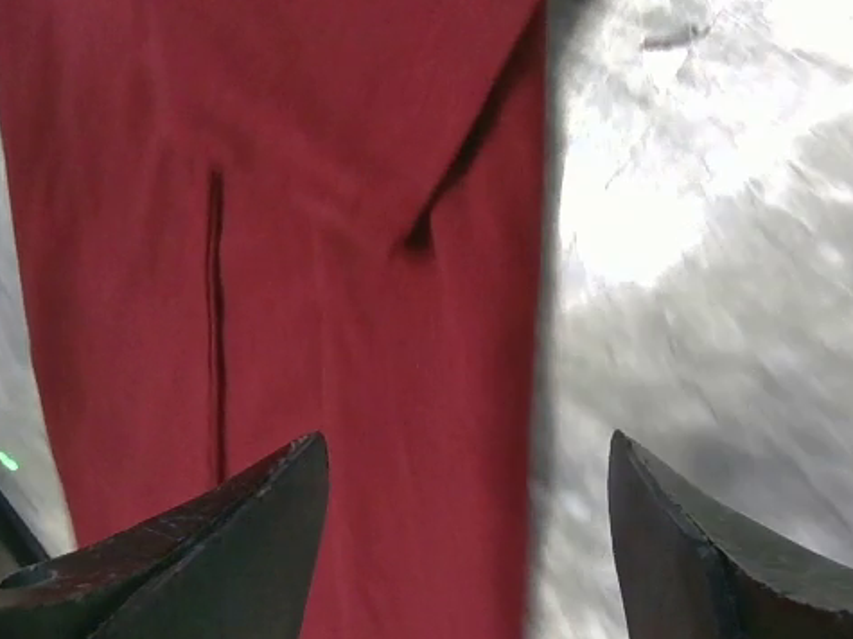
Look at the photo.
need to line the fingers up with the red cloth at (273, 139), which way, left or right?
Left

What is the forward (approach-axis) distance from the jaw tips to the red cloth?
~89 mm

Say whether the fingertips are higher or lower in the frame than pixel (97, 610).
Higher

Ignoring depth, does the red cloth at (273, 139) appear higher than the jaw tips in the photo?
Yes

